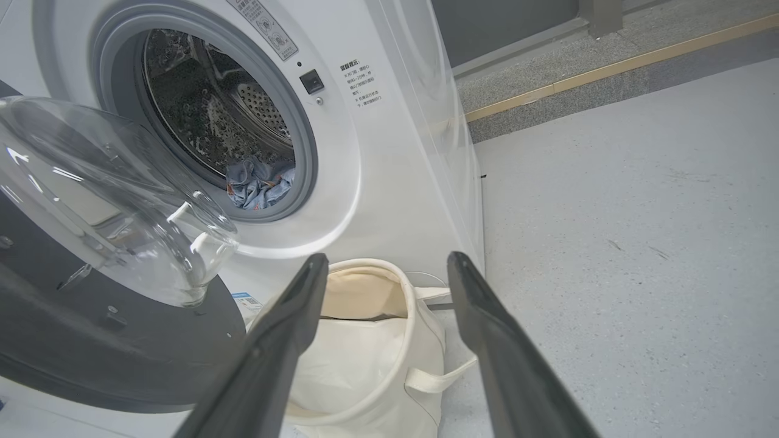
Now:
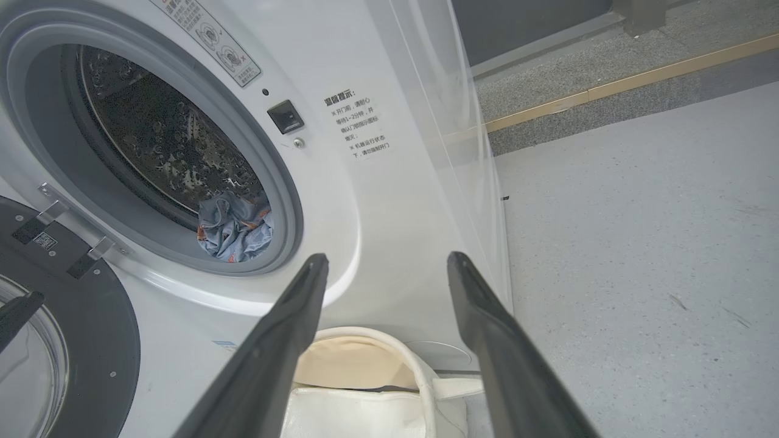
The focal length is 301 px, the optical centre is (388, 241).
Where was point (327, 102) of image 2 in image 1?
[342, 68]
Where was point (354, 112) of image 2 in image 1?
[359, 74]
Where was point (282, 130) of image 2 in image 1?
[309, 91]
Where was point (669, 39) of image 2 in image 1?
[623, 39]
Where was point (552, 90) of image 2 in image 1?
[524, 85]
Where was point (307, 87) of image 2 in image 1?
[328, 57]
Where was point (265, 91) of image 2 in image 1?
[299, 63]
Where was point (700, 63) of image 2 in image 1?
[647, 59]
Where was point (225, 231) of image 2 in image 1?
[249, 188]
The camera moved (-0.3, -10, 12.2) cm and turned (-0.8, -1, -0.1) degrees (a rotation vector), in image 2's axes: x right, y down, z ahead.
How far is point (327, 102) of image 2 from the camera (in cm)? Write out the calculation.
Match in image 1: (342, 68)
Lens distortion: small
Corrected for the turn = (342, 68) rotated by (0.8, 1, 0.1) degrees = (347, 63)
Disparity in y = 63 - 102 = -39 px
Pixels from centre = 63 - 241 = -178 px
Depth = (focal length * move down - pixels from centre * move ahead) / disparity = (301 * (-10) - (-178) * 12.2) / (-39) = (-3010 - (-2171.6)) / (-39) = -838.4 / (-39) = 21.5 cm
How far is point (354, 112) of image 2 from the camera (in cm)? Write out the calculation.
Match in image 1: (359, 74)
Lens distortion: small
Corrected for the turn = (359, 74) rotated by (0.8, 1, 0.1) degrees = (364, 69)
Disparity in y = 69 - 112 = -43 px
Pixels from centre = 69 - 241 = -172 px
Depth = (focal length * move down - pixels from centre * move ahead) / disparity = (301 * (-10) - (-172) * 12.2) / (-43) = (-3010 - (-2098.4)) / (-43) = -911.6 / (-43) = 21.2 cm
